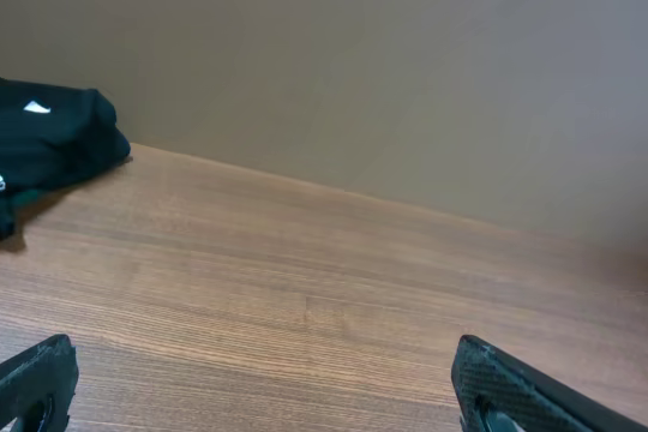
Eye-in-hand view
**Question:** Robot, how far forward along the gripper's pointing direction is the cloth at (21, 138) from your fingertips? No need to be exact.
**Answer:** 14 inches.

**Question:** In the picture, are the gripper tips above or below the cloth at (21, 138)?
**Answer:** Below.

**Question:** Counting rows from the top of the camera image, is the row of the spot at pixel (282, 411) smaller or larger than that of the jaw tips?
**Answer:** Larger.

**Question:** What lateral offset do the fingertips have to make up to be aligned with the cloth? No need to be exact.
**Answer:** Left: 11 inches.

